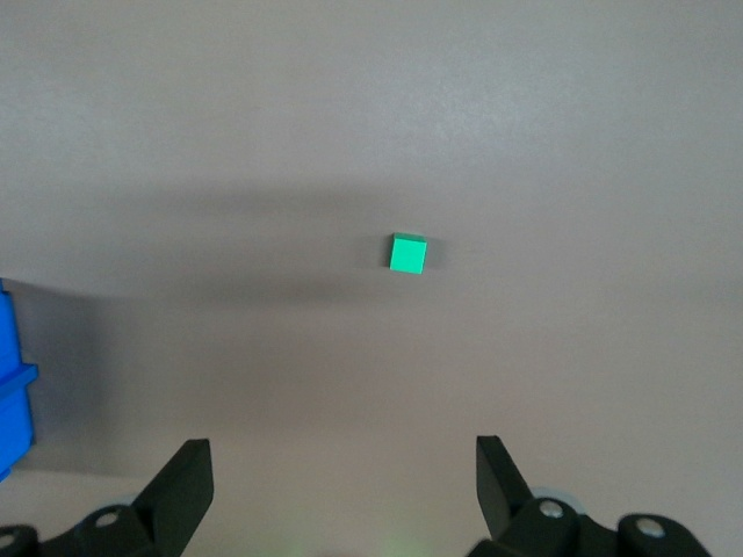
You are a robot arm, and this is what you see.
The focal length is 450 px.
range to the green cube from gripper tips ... 13 inches
